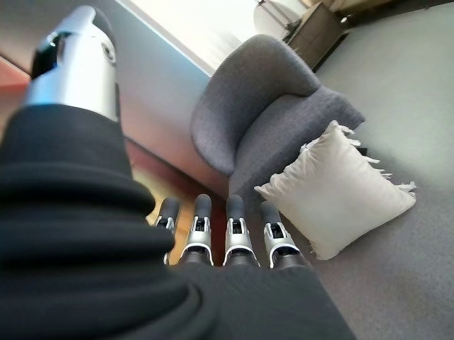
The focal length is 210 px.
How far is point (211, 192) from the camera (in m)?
1.79
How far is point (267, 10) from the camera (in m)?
2.01
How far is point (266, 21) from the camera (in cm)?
205.2
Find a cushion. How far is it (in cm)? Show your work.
Location: (330, 193)
Edges: (301, 148), (372, 229)
Size in the image = sqrt((372 - 301)^2 + (229 - 148)^2) = 108 px
True size ≈ 37.5 cm
Distance = focal length * true size / size in the image = 210 * 37.5 / 108 = 72.9 cm
